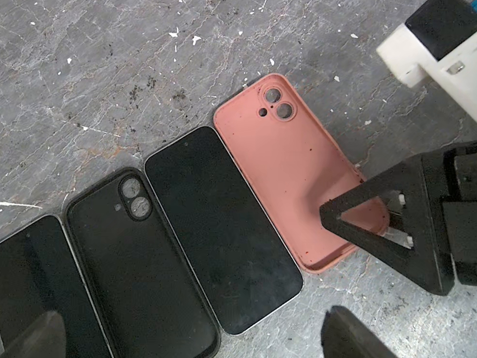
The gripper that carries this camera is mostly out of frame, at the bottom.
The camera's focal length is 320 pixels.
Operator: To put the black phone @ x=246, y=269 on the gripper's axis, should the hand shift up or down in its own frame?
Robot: The gripper should go down.
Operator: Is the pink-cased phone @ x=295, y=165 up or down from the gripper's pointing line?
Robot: Go down.
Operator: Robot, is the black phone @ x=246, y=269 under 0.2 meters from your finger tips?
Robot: Yes
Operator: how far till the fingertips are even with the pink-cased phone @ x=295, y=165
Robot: Roughly 18.0 centimeters ahead of the tips.
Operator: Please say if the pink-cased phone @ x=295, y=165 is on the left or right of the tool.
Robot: Right, as far as I can tell.
